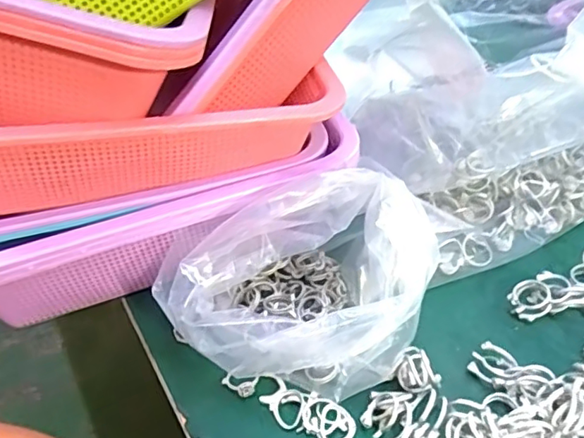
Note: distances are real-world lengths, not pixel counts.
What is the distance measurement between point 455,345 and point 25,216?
0.287m

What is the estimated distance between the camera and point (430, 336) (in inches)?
14.68

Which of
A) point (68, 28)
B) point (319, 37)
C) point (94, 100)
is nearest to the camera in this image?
point (68, 28)

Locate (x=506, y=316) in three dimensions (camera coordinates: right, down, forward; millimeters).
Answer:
(147, 66, 383)

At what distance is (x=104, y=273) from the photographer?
0.375 meters

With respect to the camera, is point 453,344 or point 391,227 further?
point 453,344

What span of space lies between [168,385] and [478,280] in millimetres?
229

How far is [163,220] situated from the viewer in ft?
1.147

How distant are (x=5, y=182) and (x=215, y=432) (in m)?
0.191

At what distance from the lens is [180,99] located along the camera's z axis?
33.1 cm

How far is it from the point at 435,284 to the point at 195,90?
21.7 cm

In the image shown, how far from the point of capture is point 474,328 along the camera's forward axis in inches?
14.94

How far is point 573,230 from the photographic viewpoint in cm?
43.5

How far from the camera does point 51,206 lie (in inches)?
14.01

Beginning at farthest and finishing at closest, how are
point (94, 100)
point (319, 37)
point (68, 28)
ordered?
point (319, 37)
point (94, 100)
point (68, 28)

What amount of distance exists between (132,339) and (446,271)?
3.292ft

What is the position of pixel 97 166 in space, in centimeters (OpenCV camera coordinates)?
(-11.9, -3.2, 34.2)

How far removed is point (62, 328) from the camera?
1292 millimetres

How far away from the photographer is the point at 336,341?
12.22 inches

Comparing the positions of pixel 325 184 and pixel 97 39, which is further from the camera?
pixel 325 184

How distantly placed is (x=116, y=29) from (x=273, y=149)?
0.147 meters

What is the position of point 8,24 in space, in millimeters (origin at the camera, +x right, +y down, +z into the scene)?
(-126, -86, 249)
